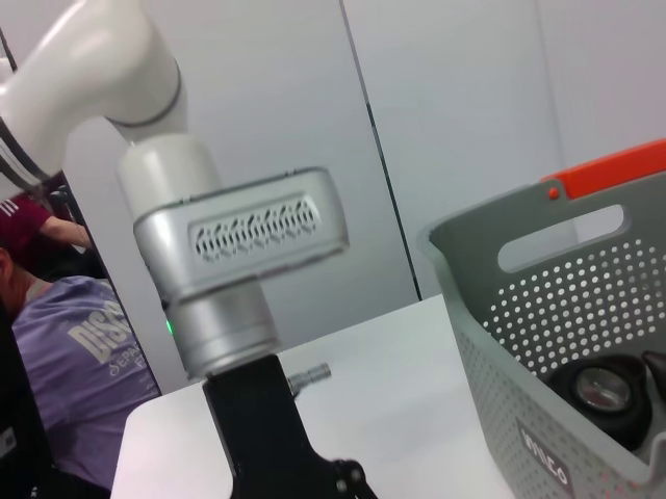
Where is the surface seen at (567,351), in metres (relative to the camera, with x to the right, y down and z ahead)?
(0.196, 0.084, 0.544)

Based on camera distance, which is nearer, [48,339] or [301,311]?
[301,311]

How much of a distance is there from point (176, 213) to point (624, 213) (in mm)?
364

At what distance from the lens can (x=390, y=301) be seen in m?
0.889

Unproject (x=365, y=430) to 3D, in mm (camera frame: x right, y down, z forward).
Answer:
(25, 166, 591)

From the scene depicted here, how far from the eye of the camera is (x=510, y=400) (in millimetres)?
387

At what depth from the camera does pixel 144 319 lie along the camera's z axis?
2.738 feet

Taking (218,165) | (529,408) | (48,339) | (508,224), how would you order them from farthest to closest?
(48,339) > (218,165) > (508,224) > (529,408)

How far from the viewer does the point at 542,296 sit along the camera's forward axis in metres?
0.525

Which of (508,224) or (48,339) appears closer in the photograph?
(508,224)

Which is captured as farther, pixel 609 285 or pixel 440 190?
pixel 440 190

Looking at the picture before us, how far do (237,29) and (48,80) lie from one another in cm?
38.8

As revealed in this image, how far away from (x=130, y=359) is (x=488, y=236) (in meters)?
0.914

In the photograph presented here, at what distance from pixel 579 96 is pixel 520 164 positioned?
0.123 meters

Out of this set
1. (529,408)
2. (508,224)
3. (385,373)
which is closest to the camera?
(529,408)

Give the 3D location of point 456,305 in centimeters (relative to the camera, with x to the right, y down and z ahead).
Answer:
(7.6, 3.4, 40.9)

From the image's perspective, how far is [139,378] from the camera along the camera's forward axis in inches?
48.24

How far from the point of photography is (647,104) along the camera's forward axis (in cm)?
66.0

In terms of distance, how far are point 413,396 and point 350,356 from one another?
13.1 cm

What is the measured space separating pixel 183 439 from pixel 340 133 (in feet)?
1.343

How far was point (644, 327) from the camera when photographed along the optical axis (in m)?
0.549

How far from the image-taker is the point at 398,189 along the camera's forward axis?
32.93 inches

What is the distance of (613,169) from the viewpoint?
509mm
